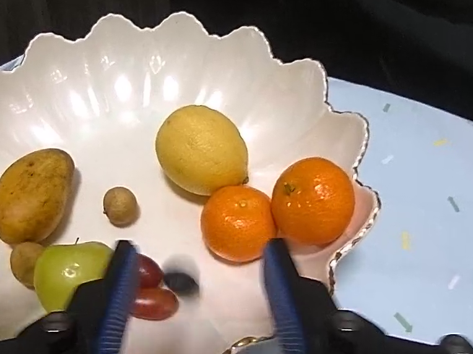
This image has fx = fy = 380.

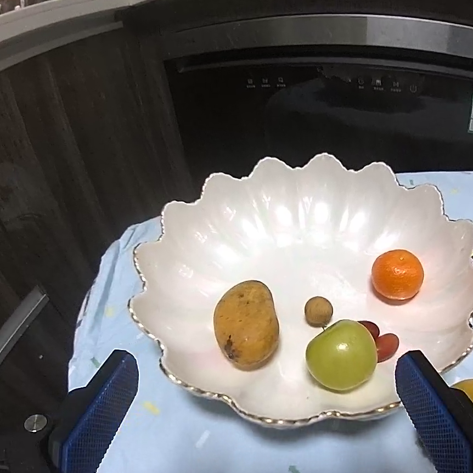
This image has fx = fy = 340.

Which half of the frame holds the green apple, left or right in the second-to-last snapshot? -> Left
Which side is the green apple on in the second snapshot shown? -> Right
